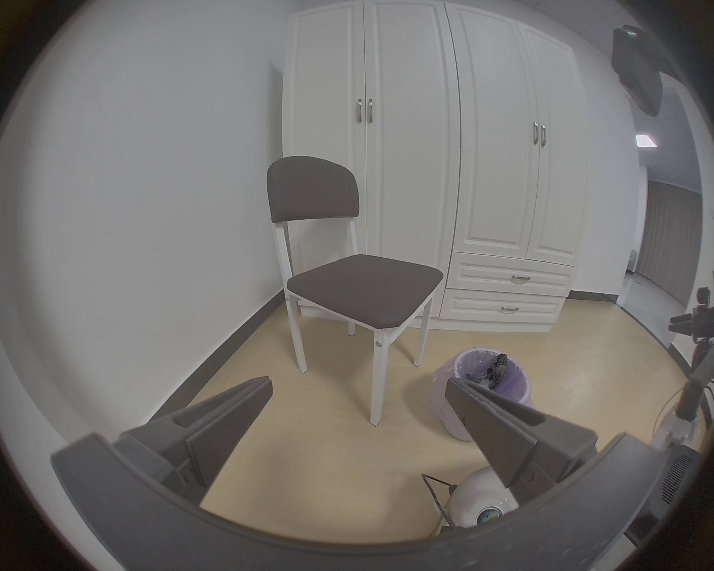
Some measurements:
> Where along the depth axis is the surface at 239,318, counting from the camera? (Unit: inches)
34.9 in
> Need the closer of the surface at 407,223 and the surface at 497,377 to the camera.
The surface at 497,377
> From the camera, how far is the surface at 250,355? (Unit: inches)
32.7 in
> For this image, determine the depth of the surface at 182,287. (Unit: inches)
22.3 in
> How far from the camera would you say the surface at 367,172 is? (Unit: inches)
29.6 in
